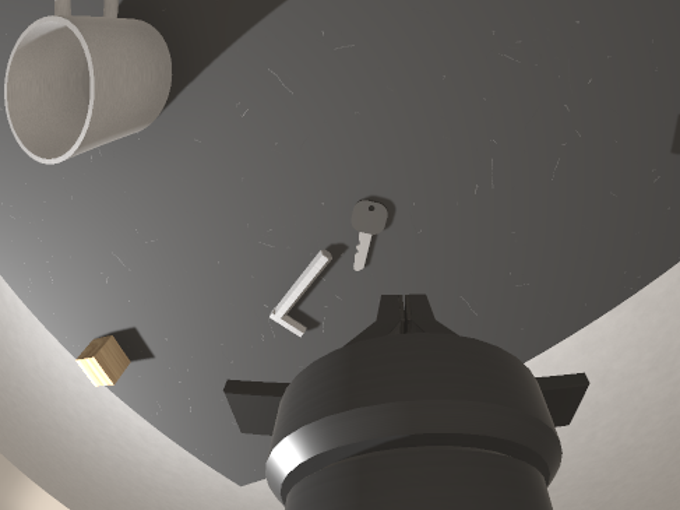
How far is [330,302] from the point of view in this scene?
284mm

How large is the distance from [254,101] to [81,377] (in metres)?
1.804

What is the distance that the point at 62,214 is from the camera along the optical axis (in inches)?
11.12

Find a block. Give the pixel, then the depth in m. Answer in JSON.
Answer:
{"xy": [104, 361], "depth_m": 0.317}

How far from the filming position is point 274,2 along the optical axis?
195mm

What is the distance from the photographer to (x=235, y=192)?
25.4cm

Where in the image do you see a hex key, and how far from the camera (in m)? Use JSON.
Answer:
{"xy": [298, 292], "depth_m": 0.273}

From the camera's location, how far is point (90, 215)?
0.915 ft

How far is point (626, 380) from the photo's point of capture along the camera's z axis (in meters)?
1.085

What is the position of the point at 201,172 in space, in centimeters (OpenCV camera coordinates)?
(-9.5, -5.6, 25.0)

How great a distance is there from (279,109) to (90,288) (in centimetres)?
24.8

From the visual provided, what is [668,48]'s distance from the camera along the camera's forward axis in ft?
0.534

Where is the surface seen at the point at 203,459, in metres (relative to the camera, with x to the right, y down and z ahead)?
(-0.175, 0.249, 0.418)

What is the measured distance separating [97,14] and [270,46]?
142 millimetres

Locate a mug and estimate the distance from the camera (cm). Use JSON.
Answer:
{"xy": [63, 83], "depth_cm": 20.5}

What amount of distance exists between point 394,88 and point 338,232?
0.099 metres

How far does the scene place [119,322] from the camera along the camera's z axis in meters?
0.328
